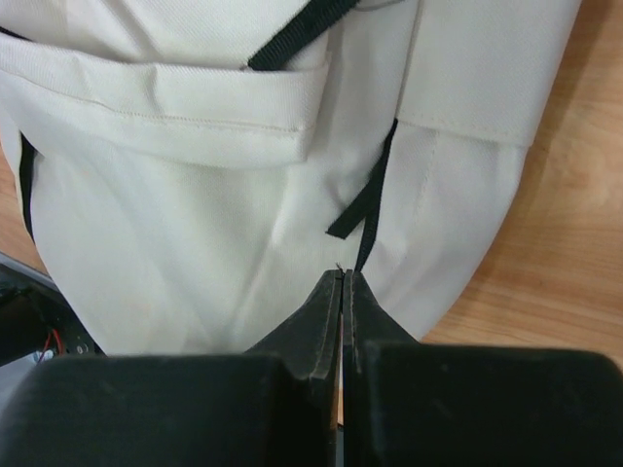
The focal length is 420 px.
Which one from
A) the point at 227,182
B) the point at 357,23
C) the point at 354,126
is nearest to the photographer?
the point at 357,23

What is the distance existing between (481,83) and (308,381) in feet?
0.422

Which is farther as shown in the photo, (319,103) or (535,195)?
(535,195)

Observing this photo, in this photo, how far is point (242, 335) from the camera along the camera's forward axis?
22.1 cm

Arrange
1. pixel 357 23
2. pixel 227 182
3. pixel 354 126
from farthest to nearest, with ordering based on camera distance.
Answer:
1. pixel 227 182
2. pixel 354 126
3. pixel 357 23

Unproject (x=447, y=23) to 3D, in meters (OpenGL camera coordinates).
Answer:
(0.045, 0.070, -0.135)

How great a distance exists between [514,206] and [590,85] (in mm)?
53

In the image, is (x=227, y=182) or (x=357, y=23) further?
(x=227, y=182)

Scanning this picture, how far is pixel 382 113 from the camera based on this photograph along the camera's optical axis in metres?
0.157

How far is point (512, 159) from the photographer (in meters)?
0.146

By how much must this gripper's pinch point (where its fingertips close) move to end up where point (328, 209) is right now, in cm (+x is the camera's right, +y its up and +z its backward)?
(0.3, 2.8, -3.3)

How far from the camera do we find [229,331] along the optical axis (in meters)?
0.223

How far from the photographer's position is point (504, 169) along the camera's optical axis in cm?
14.9

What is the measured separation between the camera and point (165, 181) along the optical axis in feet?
0.604

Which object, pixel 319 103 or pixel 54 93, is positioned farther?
pixel 54 93

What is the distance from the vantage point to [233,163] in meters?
0.160

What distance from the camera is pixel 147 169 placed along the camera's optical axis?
0.185 meters

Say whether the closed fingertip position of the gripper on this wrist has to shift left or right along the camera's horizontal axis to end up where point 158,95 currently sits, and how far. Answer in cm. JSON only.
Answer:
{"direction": "left", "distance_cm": 5.8}

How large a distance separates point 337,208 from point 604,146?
106 mm

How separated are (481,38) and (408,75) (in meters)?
0.027

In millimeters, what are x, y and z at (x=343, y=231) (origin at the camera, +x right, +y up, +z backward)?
(15, 1, -187)

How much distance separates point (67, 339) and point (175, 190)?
32.8 centimetres

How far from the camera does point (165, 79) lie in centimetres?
14.4

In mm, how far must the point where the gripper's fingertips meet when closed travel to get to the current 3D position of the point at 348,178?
48

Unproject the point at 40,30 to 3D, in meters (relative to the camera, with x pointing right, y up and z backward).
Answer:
(-0.101, 0.076, -0.163)

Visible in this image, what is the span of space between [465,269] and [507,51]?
0.083 metres

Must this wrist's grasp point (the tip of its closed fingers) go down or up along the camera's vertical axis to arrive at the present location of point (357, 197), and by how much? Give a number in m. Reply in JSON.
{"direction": "up", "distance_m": 0.032}
